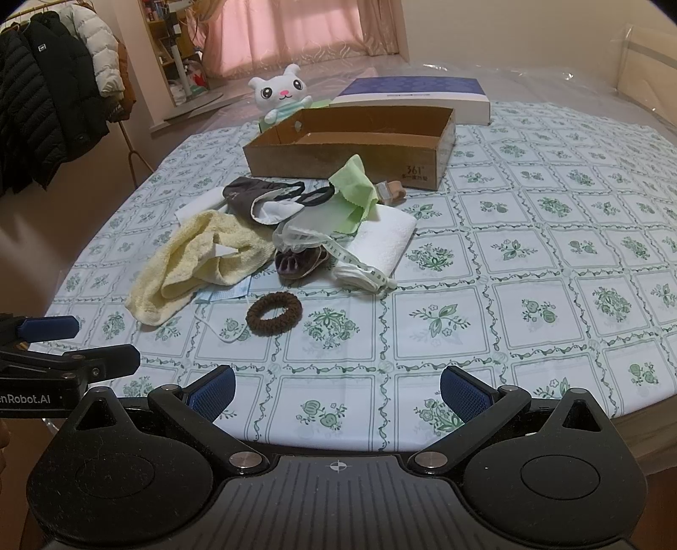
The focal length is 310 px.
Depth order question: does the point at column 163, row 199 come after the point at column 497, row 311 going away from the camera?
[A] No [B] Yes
B
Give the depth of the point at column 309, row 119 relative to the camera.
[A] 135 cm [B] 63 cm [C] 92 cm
B
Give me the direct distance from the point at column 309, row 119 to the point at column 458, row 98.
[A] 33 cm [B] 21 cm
A
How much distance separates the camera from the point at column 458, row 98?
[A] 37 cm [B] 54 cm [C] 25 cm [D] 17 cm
B
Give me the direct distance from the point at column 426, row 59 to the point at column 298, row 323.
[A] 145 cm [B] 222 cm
A
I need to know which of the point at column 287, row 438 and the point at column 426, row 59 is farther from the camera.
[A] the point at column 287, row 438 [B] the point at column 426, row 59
B
